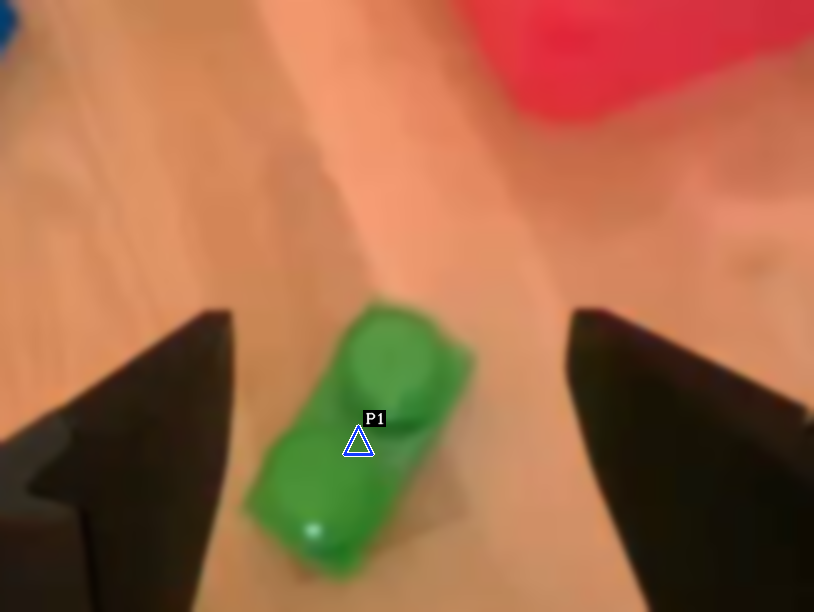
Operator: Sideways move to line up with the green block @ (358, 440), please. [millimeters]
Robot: 3 millimeters left
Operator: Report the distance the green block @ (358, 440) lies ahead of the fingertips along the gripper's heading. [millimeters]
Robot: about 49 millimeters
